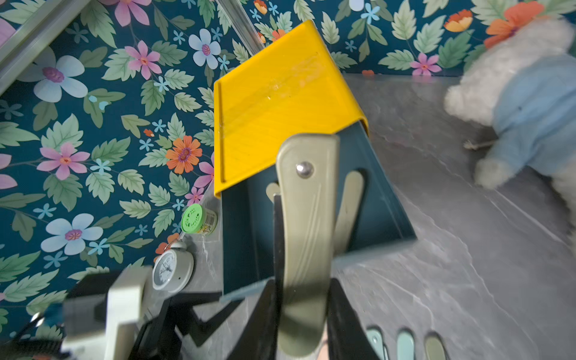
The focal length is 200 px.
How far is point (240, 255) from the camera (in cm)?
23.8
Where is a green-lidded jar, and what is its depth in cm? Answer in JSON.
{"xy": [199, 221], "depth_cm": 47.5}
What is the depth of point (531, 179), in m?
0.302
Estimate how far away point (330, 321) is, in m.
0.075
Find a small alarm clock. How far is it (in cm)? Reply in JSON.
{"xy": [175, 263], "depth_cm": 46.3}
